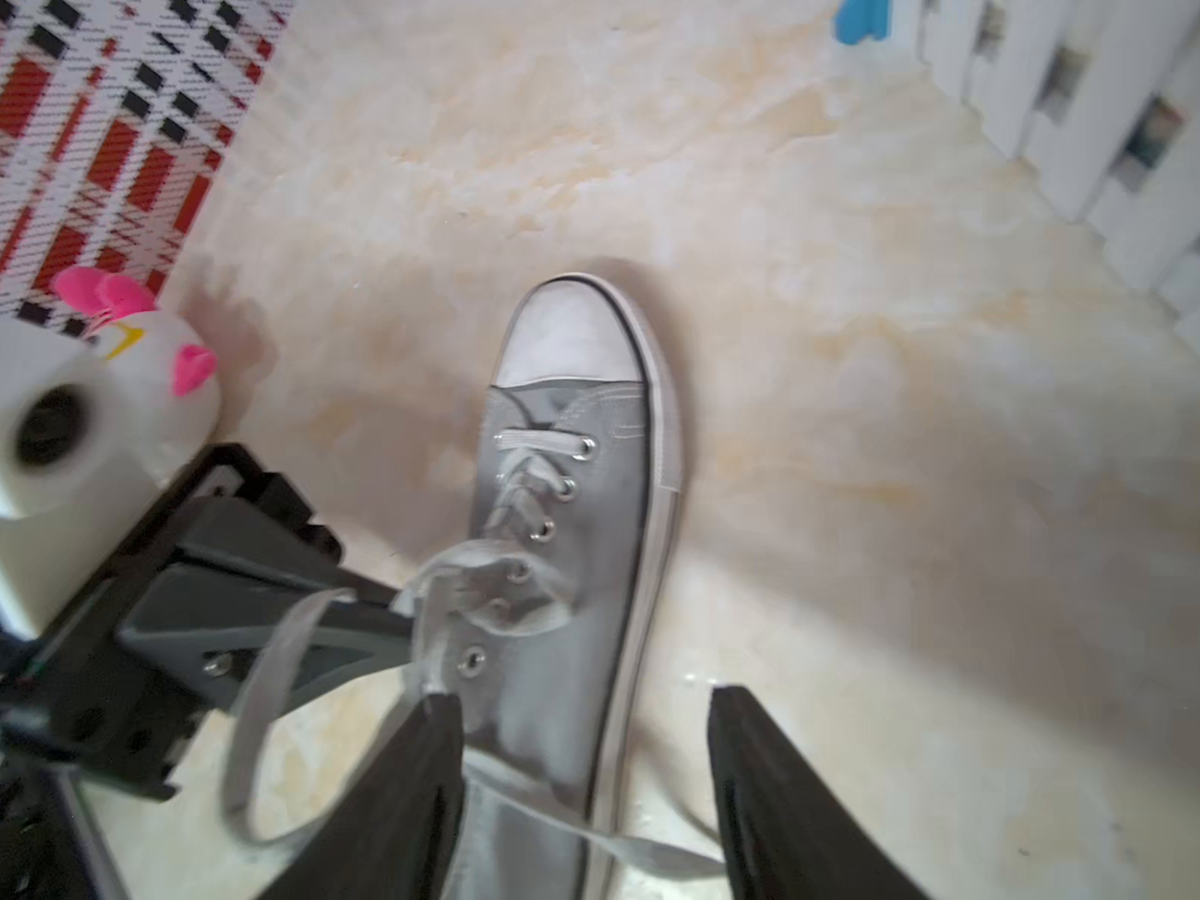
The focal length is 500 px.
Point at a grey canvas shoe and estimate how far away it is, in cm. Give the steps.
Location: (531, 604)
Edge pixels: (393, 606), (660, 579)
Span in pixels = √((660 − 393)² + (606 − 579)²) = 268 px
Real span ≈ 9.6 cm
Depth = focal length × real span / span in pixels = 500 × 9.6 / 268 = 17.9 cm
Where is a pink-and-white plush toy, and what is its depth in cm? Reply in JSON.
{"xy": [146, 342], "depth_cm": 35.6}
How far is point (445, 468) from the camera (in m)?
0.279
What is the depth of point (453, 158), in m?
0.351
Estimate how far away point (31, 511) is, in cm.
11.5
